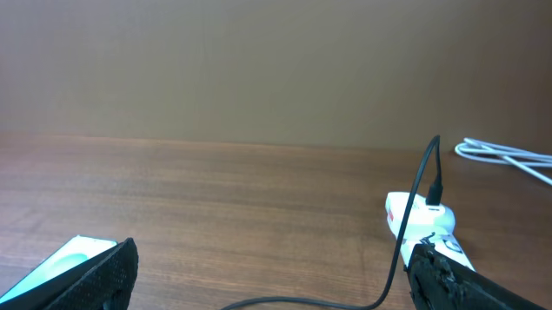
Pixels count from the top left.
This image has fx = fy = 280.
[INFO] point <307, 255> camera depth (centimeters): 34
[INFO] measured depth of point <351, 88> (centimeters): 57
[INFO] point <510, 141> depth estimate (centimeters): 59
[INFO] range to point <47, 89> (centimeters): 65
